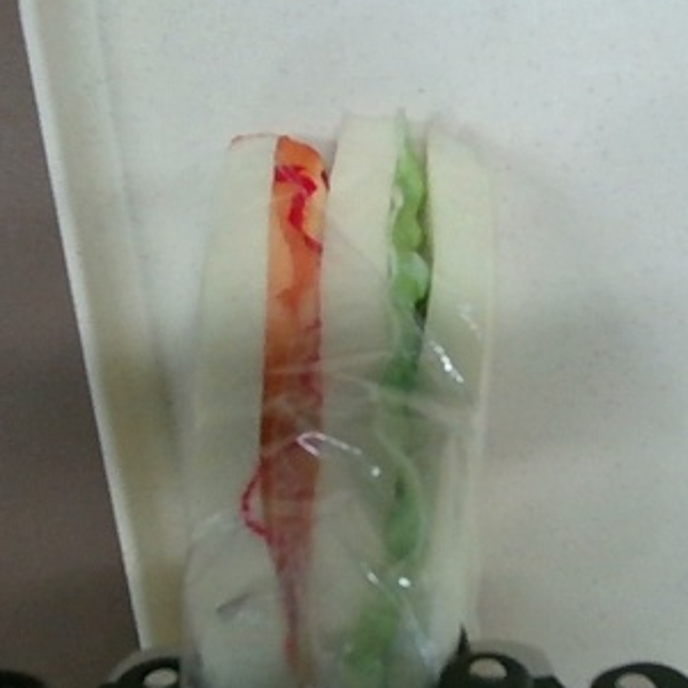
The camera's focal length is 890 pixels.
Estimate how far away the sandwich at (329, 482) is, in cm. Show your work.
Actual size ≈ 4.3 cm
Edge pixels: (185, 473), (478, 493)
Size in pixels = √((478 − 185)² + (493 − 473)²) = 294 px
Depth = focal length × actual size / size in pixels = 890 × 4.3 / 294 = 13.0 cm
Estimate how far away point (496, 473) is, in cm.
19.8
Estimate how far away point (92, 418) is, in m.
0.204
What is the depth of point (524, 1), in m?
0.182
